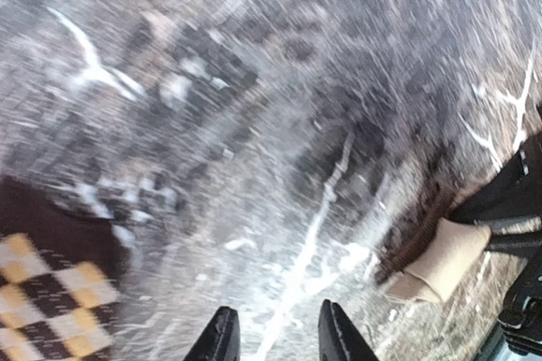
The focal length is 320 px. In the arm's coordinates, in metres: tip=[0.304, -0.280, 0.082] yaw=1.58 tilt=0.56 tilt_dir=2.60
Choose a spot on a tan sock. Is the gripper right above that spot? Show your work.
Tan sock: pixel (432, 277)
Going straight down, the gripper lands at: (235, 257)
Error right in the image: about 0.102 m
Error up in the image: about -0.018 m
Image right, in the arm's axes = (cos(yaw), sin(yaw)) = (cos(1.58), sin(1.58)) = (-0.009, 1.000)
Image up, in the arm's axes = (-sin(yaw), cos(yaw)) = (-1.000, -0.009)
Move = error right * image right + error up * image up = 0.102 * (-0.009, 1.000) + (-0.018) * (-1.000, -0.009) = (0.017, 0.102) m
New position = tip + move = (0.304, -0.280) + (0.017, 0.102) = (0.321, -0.178) m
Length of the move = sqrt(0.017^2 + 0.102^2) = 0.103 m
Lined up (within 0.02 m)? 0.103 >= 0.02, so no
